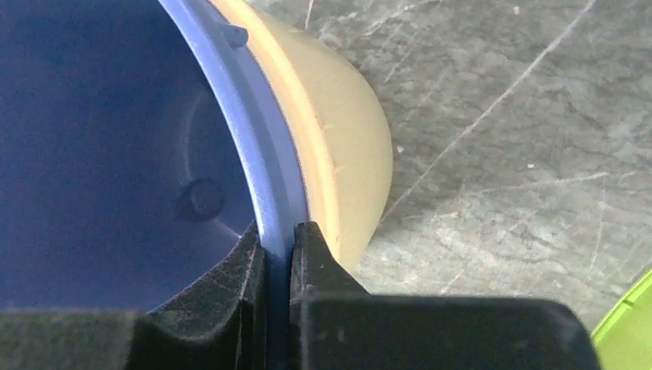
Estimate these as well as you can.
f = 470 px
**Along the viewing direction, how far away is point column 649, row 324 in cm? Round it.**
30 centimetres

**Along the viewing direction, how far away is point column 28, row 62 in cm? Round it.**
23 centimetres

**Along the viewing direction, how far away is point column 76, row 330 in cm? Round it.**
3 centimetres

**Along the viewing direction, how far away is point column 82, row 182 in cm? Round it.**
27 centimetres

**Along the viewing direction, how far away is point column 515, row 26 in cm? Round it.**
32 centimetres

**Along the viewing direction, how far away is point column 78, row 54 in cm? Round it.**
24 centimetres

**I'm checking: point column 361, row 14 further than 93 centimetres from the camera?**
No

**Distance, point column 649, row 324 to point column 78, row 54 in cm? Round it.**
36 centimetres

